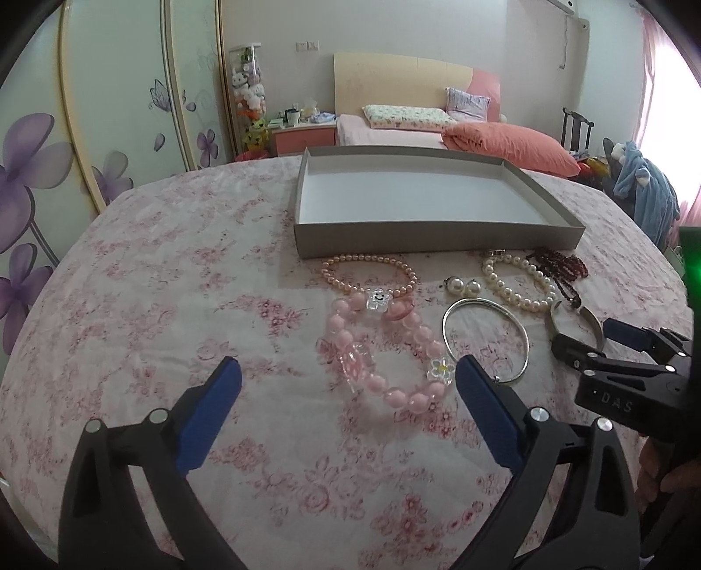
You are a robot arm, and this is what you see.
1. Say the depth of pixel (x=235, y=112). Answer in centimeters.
165
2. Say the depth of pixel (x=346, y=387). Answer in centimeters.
15
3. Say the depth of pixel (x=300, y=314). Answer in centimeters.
18
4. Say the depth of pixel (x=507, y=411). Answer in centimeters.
7
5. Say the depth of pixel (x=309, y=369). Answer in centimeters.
16
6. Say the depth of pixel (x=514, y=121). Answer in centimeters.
192
